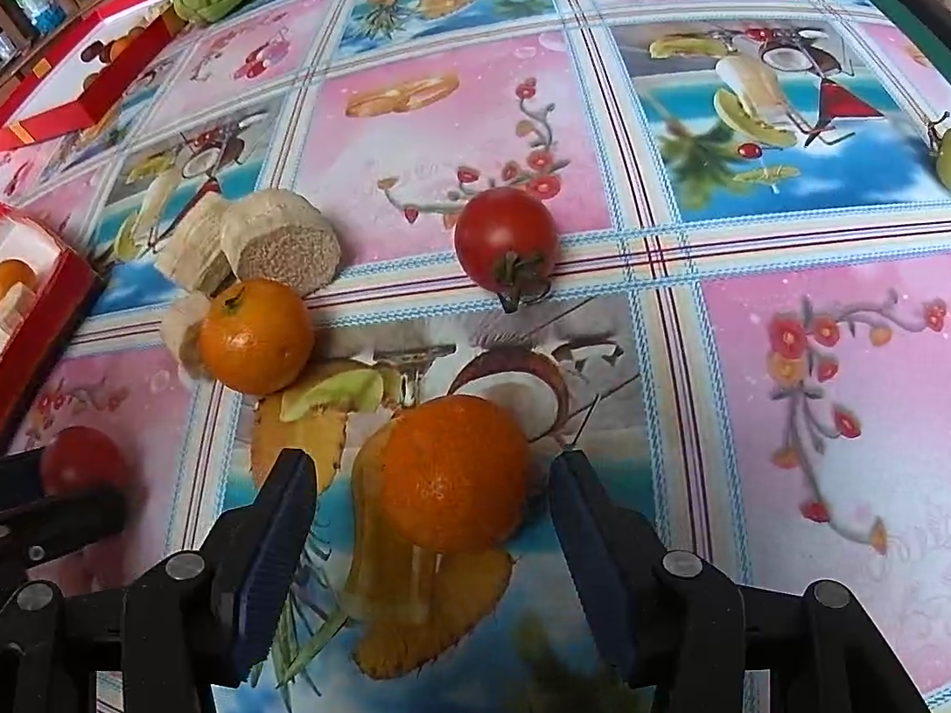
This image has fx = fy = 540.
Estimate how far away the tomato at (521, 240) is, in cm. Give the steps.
Physical size: about 2.8 cm
Endpoints: (462, 267), (555, 226)
Size in pixels = sqrt((555 - 462)^2 + (267 - 226)^2) = 102 px
Depth = focal length * physical size / size in pixels = 540 * 2.8 / 102 = 14.8 cm
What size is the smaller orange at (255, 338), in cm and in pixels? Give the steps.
Physical size: about 3.4 cm
Endpoints: (232, 388), (282, 284)
Size in pixels = sqrt((282 - 232)^2 + (388 - 284)^2) = 115 px
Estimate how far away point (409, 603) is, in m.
0.12
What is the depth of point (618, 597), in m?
0.07
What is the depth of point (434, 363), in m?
0.15
